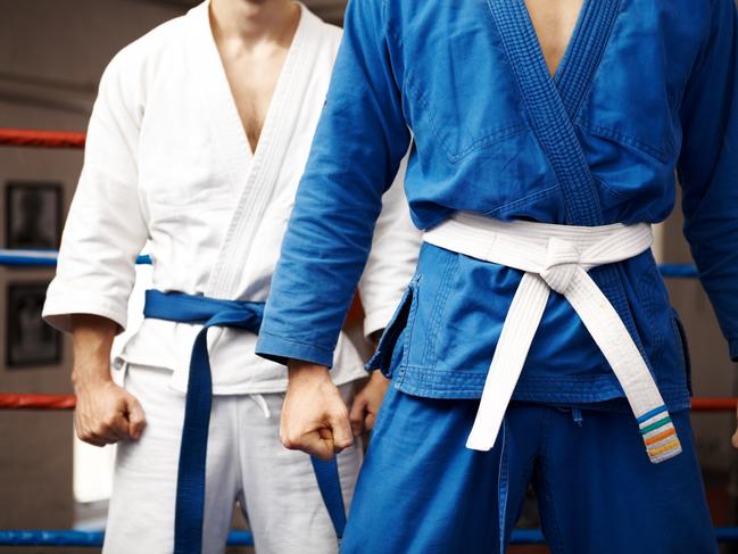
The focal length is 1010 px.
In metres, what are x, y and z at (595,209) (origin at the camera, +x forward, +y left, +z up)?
(0.97, -0.22, 0.06)

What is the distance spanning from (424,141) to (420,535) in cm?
38

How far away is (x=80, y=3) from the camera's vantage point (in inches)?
242

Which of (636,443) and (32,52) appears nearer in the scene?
(636,443)

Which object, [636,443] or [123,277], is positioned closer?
[636,443]

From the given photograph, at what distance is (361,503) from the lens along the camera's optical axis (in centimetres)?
102

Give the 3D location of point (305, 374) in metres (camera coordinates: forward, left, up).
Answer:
(1.06, 0.07, -0.10)

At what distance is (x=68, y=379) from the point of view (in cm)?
686

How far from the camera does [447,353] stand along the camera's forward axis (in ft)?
3.21

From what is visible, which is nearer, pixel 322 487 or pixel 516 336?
pixel 516 336

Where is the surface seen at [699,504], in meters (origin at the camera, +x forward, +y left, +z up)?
(1.02, -0.33, -0.23)

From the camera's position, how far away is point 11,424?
21.1 ft

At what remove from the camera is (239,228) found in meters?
1.38

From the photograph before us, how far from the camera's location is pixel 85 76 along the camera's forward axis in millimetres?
6281

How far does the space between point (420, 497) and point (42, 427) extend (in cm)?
611

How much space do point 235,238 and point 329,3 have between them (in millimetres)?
4682

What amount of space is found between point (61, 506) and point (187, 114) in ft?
19.8

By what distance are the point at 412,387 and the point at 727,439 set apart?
6.39 m

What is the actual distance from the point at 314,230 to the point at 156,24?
5659 mm

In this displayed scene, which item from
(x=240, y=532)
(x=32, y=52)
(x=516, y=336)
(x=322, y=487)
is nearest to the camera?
(x=516, y=336)

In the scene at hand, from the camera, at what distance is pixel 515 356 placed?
0.95 meters

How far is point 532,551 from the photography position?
5.56 meters

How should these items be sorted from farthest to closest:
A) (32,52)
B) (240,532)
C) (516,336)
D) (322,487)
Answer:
(32,52) → (240,532) → (322,487) → (516,336)
